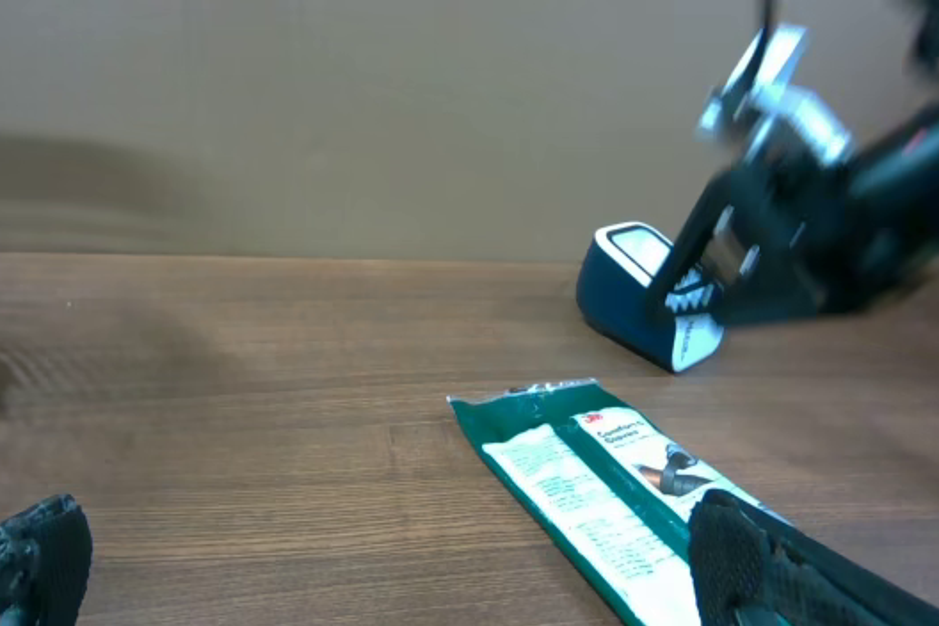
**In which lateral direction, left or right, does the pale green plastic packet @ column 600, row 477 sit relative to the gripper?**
Should be right.

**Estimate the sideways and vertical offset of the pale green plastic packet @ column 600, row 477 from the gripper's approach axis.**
It's 12.6 centimetres to the right and 16.5 centimetres down in the gripper's frame.

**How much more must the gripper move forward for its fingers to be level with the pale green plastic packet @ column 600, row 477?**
About 20.0 centimetres, forward only.

